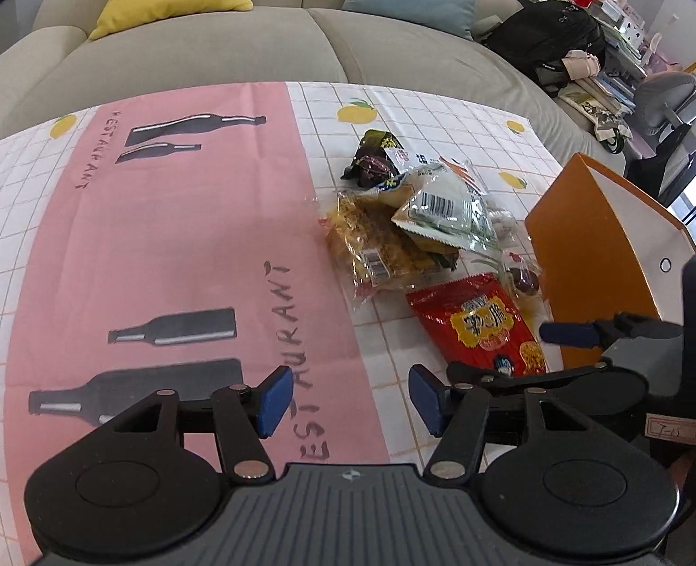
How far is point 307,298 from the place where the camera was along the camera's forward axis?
245 mm

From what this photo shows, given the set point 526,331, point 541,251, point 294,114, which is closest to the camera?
point 526,331

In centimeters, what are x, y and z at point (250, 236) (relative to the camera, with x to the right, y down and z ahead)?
(-8.0, -3.8, 26.5)

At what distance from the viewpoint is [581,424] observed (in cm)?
6.6

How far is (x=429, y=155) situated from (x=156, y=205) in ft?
1.01

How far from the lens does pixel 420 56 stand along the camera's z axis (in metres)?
0.60

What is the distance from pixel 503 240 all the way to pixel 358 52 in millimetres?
508

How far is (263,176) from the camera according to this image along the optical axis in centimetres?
30.5

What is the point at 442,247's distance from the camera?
0.818 feet

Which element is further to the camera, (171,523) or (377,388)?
(377,388)

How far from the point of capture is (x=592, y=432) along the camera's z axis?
6.0 cm

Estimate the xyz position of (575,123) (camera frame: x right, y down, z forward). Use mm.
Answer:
(687, -489, 751)

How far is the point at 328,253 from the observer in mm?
271

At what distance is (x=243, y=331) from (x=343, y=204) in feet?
0.40

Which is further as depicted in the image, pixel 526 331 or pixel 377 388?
pixel 526 331

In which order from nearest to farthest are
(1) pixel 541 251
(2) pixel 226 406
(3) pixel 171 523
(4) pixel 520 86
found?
1. (3) pixel 171 523
2. (2) pixel 226 406
3. (1) pixel 541 251
4. (4) pixel 520 86

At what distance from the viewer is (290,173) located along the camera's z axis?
316mm

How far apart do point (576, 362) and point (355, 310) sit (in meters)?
0.21

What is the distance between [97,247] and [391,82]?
0.52m

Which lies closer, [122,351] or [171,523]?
[171,523]

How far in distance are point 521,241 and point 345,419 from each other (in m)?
0.28

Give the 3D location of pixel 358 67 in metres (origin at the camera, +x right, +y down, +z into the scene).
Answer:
(0.020, -0.402, 0.530)

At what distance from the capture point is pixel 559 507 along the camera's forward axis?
1.61 inches
